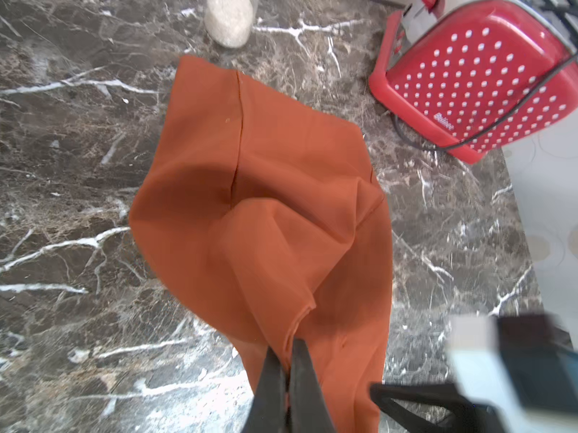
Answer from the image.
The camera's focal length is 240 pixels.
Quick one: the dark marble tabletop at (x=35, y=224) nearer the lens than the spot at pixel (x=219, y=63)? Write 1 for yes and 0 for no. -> 1
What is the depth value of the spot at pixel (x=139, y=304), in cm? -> 25.6 cm
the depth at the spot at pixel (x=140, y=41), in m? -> 0.298 m
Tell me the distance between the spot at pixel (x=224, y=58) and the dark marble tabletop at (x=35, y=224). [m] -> 0.286 m
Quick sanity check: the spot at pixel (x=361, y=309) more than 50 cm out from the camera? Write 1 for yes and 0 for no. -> 0
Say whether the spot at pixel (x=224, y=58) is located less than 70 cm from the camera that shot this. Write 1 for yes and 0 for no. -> 1
